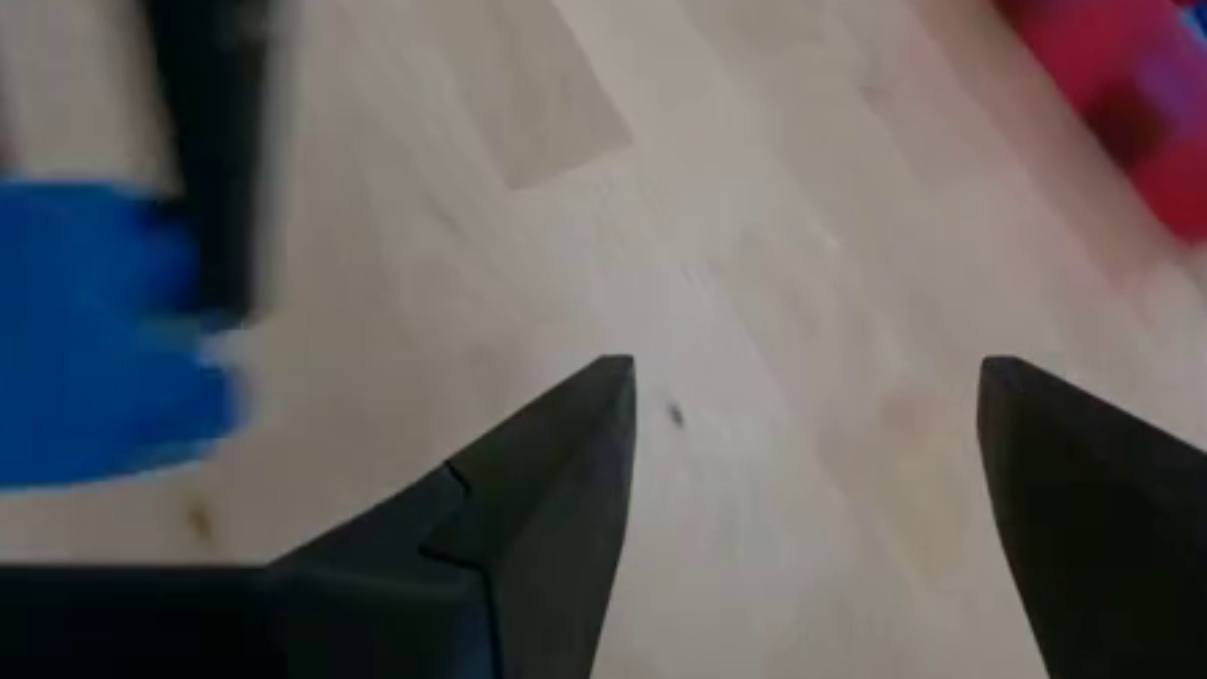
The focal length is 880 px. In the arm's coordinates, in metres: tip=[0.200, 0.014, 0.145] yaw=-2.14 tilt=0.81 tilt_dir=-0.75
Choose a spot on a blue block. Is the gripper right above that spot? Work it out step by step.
Blue block: pixel (52, 342)
Spot straight below the gripper: (654, 533)
Gap right in the image ≈ -0.084 m
Gap up in the image ≈ -0.001 m
Image right, in the arm's axes = (cos(yaw), sin(yaw)) = (cos(-2.14), sin(-2.14)) = (-0.539, -0.842)
Image up, in the arm's axes = (-sin(yaw), cos(yaw)) = (0.842, -0.539)
Move = gap right × image right + gap up × image up = -0.084 × (-0.539, -0.842) + (-0.001) × (0.842, -0.539) = (0.044, 0.071) m
New position = tip + move = (0.200, 0.014) + (0.044, 0.071) = (0.244, 0.085) m
Distance to move = √(0.044² + 0.071²) = 0.084 m
Lined up (within 0.02 m)? 0.084 ≥ 0.02, so no
